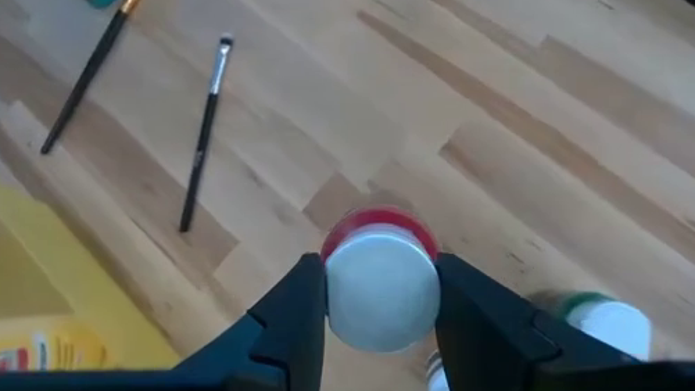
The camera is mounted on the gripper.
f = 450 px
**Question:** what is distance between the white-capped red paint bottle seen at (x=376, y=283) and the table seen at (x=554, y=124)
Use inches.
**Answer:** 10.0 inches

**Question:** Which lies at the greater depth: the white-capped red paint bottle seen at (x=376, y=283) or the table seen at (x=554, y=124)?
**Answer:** the table

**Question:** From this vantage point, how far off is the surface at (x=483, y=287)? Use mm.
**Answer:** 84 millimetres

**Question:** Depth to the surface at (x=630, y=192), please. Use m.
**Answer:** 0.287 metres

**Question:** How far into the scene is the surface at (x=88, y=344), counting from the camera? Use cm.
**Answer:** 27.8 centimetres

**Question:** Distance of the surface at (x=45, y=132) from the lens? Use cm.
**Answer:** 36.0 centimetres

